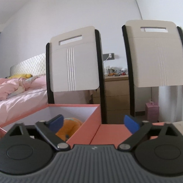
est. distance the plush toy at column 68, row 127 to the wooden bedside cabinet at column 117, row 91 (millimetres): 717
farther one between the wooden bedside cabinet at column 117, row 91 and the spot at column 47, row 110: wooden bedside cabinet at column 117, row 91
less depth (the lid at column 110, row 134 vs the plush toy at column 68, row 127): plush toy
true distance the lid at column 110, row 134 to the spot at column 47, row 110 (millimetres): 372
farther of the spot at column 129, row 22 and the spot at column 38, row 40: spot at column 38, row 40
